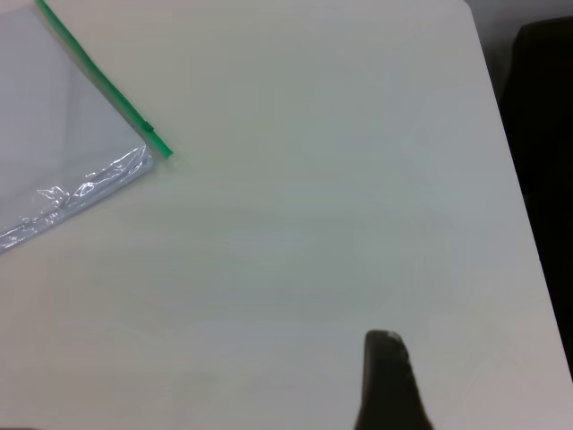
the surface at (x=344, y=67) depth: 63.5 cm
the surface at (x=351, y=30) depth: 66.8 cm
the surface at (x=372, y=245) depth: 51.9 cm
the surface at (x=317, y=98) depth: 60.9 cm
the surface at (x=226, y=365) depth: 45.6 cm
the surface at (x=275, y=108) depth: 59.8 cm
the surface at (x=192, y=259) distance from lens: 50.3 cm
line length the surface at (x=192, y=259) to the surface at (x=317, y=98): 23.7 cm
